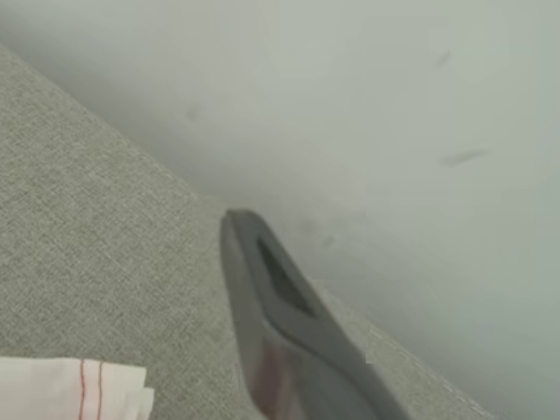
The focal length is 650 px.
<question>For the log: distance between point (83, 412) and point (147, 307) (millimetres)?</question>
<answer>40</answer>
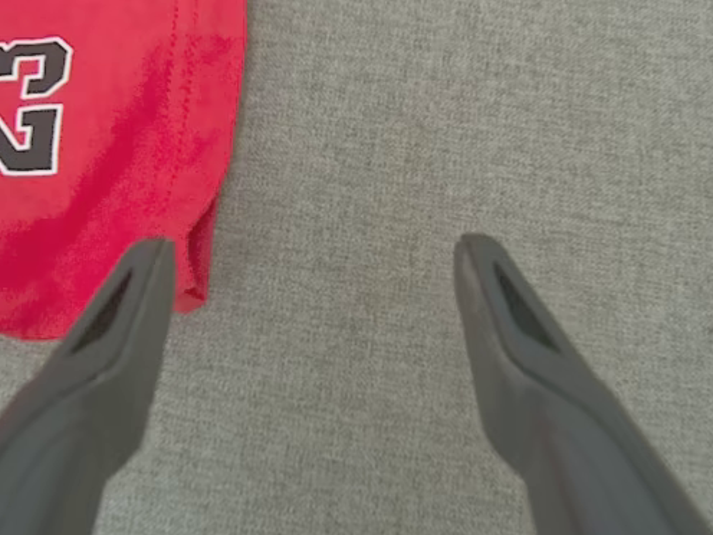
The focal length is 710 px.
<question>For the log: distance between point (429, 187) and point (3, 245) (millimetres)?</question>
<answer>102</answer>
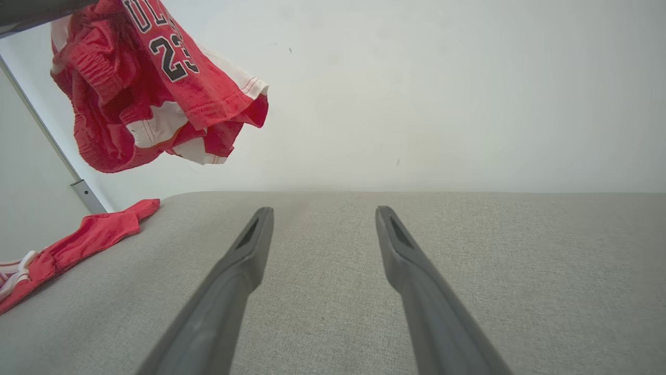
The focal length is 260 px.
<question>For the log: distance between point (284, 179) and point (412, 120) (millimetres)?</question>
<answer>322</answer>
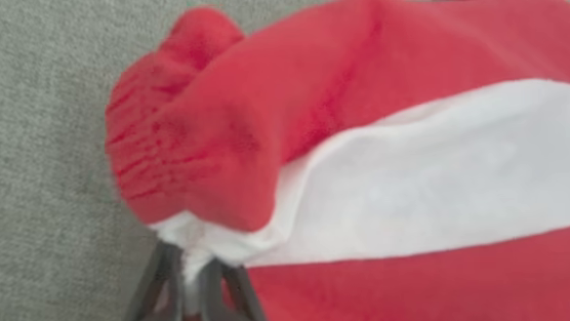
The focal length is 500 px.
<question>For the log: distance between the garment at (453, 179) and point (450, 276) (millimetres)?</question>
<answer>23</answer>
